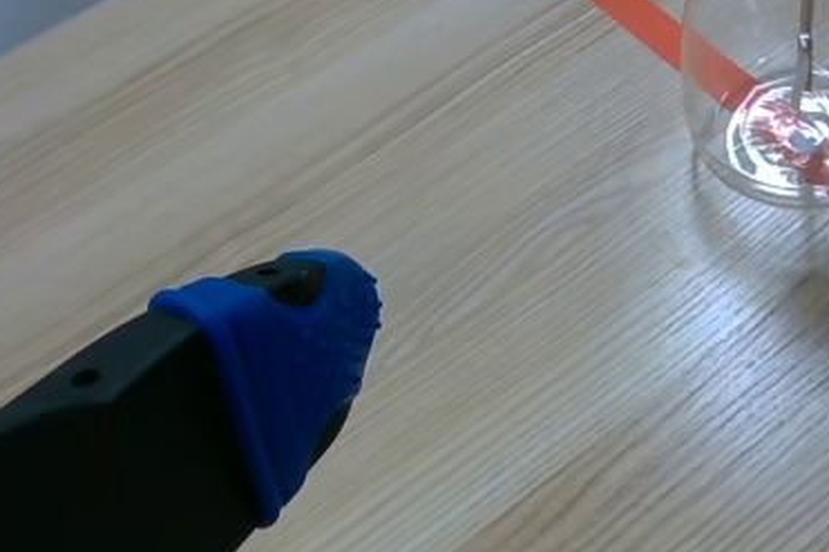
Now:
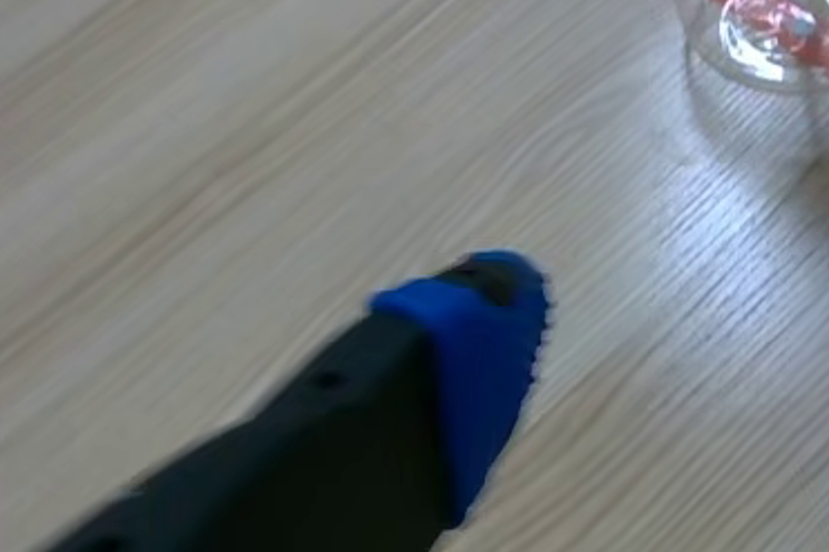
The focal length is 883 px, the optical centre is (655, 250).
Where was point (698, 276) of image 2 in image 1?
[681, 378]
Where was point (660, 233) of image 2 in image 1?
[649, 332]
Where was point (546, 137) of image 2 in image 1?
[550, 227]
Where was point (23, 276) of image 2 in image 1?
[36, 314]
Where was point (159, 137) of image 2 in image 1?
[184, 192]
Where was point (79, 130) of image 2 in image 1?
[110, 179]
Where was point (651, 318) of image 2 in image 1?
[631, 416]
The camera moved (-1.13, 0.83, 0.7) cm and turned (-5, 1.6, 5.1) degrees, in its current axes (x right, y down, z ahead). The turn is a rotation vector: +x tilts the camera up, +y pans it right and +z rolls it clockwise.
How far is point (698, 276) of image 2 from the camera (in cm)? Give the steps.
In image 1: (681, 378)
Lens distortion: small
Without the rotation = (681, 378) rotated by (5, -1.6, -5.1) degrees = (664, 298)
Parallax in x = 664 - 698 = -34 px
Pixels from centre = 664 - 655 = 9 px
Depth = (focal length * move right - pixels from centre * move ahead) / parallax = (883 * (-1.13) - 9 * 0.7) / (-34) = (-997.79 - 6.3) / (-34) = -1004.09 / (-34) = 29.5 cm
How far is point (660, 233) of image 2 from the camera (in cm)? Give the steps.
In image 1: (649, 332)
Lens distortion: small
Without the rotation = (649, 332) rotated by (5, -1.6, -5.1) degrees = (628, 256)
Parallax in x = 628 - 660 = -32 px
Pixels from centre = 628 - 655 = -27 px
Depth = (focal length * move right - pixels from centre * move ahead) / parallax = (883 * (-1.13) - (-27) * 0.7) / (-32) = (-997.79 - (-18.9)) / (-32) = -978.89 / (-32) = 30.6 cm
